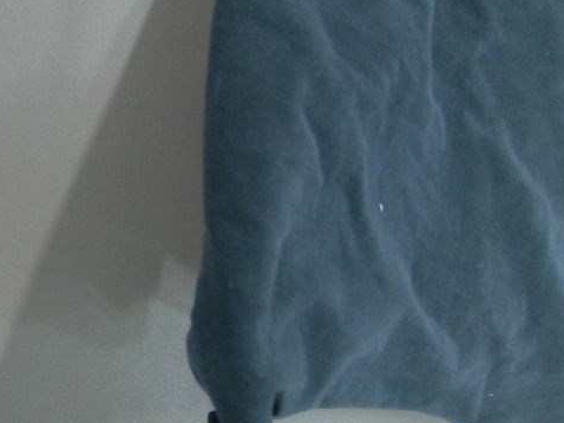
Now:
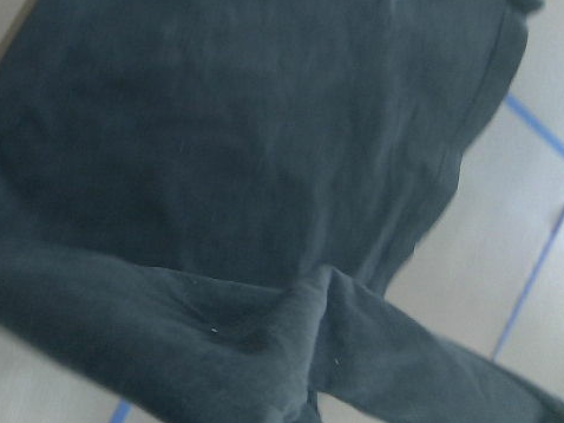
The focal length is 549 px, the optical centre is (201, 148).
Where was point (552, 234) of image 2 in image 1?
out of view
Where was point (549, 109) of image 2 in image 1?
out of view
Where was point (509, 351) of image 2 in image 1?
out of view
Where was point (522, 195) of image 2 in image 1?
out of view
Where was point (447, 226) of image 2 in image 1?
out of view
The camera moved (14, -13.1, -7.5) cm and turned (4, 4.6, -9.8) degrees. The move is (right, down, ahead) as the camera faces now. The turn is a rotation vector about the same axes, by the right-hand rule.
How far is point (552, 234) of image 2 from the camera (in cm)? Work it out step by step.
Same point in image 1: out of view, so can't triangulate
Estimated depth: about 46.4 cm
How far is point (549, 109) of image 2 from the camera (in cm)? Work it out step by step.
Same point in image 1: out of view, so can't triangulate
Estimated depth: about 44.1 cm
